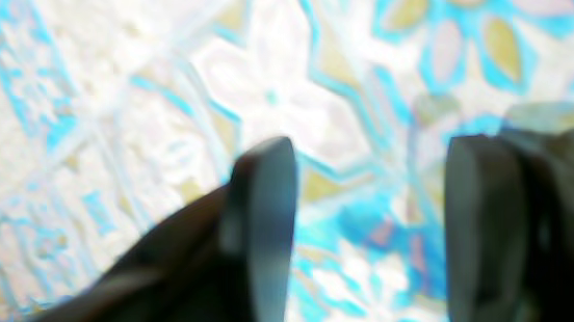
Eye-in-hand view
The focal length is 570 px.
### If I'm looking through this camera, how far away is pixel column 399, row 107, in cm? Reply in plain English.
17.5 cm.

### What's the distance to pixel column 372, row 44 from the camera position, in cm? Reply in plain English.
Somewhere near 17.6 cm.

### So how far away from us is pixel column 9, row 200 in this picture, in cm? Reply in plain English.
Close to 44.2 cm.

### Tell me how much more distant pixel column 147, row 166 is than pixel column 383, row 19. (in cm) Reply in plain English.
Pixel column 147, row 166 is farther by 12.5 cm.

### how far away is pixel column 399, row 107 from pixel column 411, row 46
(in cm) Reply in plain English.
It comes to 1.9 cm.

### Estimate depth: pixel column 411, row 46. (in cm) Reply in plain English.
16.6 cm, roughly.

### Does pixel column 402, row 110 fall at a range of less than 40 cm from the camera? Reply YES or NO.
YES.

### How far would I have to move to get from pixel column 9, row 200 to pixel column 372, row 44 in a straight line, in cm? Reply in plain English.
My estimate is 35.1 cm.

